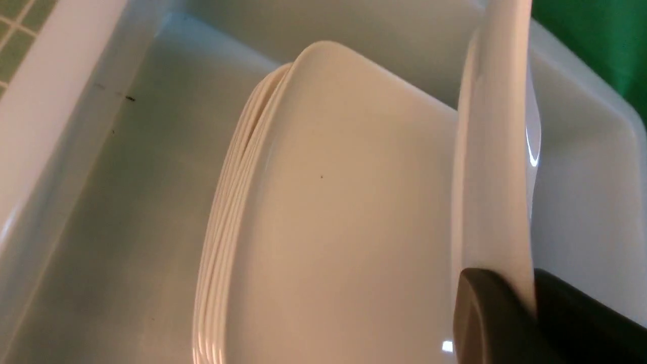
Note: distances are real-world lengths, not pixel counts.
[request] Measure the straight-line distance from point column 85, row 48 to point column 410, row 106. No need to be exact.
[reply] That's roughly 0.21 m.
[request] What's the range from the camera to point column 614, row 307? No need to be exact.
[reply] It's 0.32 m away.
[request] From this vantage point, how far off is point column 249, row 201? No need to be exact.
[reply] Its depth is about 0.23 m.
[request] Point column 411, row 294 vs point column 74, row 16, which is nearer the lens?
[reply] The nearer one is point column 74, row 16.
[request] Judging from the image, how far is point column 249, row 201 from point column 74, row 16? No need to be exact.
[reply] It's about 0.11 m.
[request] Distance between point column 614, row 307 and point column 545, row 74 please
No need to be exact.
[reply] Around 0.17 m, point to point.
